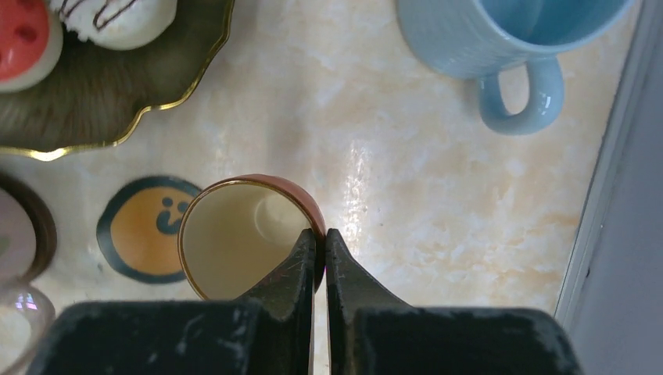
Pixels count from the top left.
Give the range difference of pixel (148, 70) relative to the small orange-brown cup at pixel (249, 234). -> Just about 3.3 centimetres.
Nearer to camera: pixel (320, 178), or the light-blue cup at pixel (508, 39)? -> Closer: the light-blue cup at pixel (508, 39)
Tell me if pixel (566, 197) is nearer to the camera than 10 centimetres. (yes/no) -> No.
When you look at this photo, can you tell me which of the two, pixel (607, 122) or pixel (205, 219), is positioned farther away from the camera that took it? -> That's pixel (607, 122).
